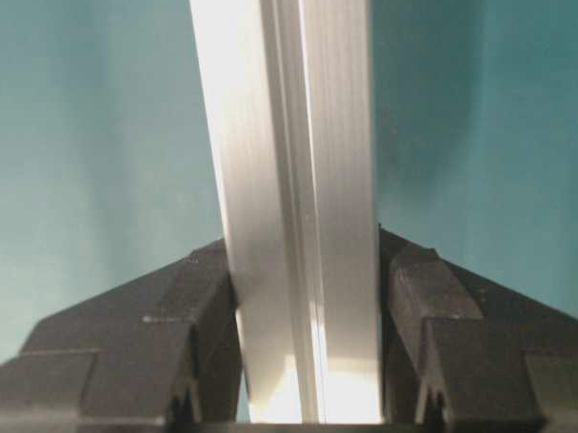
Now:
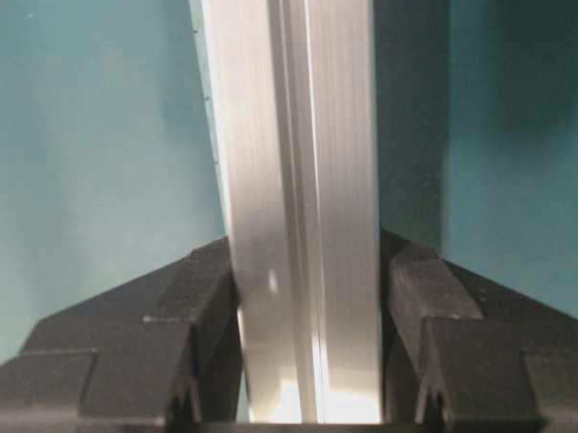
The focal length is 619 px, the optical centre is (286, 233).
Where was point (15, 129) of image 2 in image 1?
[83, 85]
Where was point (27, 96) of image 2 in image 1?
[93, 60]
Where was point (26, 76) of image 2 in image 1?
[93, 45]
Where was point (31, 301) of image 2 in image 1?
[88, 216]
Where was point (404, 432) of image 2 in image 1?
on the gripper
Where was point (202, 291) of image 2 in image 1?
on the gripper
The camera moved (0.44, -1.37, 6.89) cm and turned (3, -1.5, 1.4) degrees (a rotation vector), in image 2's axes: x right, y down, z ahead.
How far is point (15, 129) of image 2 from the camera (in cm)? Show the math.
Same point in image 1: (83, 85)
Lens distortion: small
Corrected for the turn = (83, 85) rotated by (-3, 1.5, -1.4) degrees = (100, 125)
Parallax in x = 100 - 15 = 85 px
Pixels from centre = 100 - 286 = -186 px
Depth = (focal length * move right - pixels from centre * move ahead) / parallax = (619 * 0.44 - (-186) * 6.89) / 85 = (272.36 - (-1281.54)) / 85 = 1553.9 / 85 = 18.3 cm
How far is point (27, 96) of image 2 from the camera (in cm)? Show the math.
Same point in image 1: (93, 60)
Lens distortion: small
Corrected for the turn = (93, 60) rotated by (-3, 1.5, -1.4) degrees = (109, 100)
Parallax in x = 109 - 27 = 82 px
Pixels from centre = 109 - 286 = -177 px
Depth = (focal length * move right - pixels from centre * move ahead) / parallax = (619 * 0.44 - (-177) * 6.89) / 82 = (272.36 - (-1219.53)) / 82 = 1491.89 / 82 = 18.2 cm
